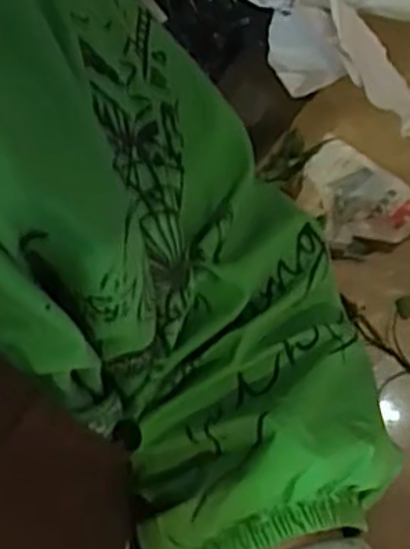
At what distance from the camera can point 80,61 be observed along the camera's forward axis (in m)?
0.208

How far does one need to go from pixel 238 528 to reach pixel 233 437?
1.22 inches

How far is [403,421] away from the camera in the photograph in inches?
47.03

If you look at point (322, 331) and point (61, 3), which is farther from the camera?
point (322, 331)

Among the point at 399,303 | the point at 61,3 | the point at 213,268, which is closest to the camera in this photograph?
the point at 61,3

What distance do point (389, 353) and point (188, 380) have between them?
37.41 inches

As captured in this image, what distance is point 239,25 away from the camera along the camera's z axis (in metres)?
0.920

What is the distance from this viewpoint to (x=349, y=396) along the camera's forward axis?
30.1 cm

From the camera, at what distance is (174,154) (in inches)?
11.66

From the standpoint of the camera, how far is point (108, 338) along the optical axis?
0.241m

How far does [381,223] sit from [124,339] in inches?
42.46

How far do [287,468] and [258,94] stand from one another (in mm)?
1038

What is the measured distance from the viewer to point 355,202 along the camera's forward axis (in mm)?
1287

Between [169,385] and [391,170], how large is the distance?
41.38 inches

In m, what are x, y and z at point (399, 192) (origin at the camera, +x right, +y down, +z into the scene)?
(0.310, -0.129, 1.284)

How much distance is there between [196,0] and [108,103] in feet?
2.473

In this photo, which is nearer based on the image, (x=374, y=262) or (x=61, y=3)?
(x=61, y=3)

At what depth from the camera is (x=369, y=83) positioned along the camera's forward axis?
0.824 meters

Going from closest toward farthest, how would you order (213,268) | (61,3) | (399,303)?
(61,3) < (213,268) < (399,303)

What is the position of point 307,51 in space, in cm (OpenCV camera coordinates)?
(11.4, -24.8, 90.0)

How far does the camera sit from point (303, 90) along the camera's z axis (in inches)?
34.32

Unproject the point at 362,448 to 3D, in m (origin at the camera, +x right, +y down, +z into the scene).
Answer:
(0.054, 0.060, 0.282)
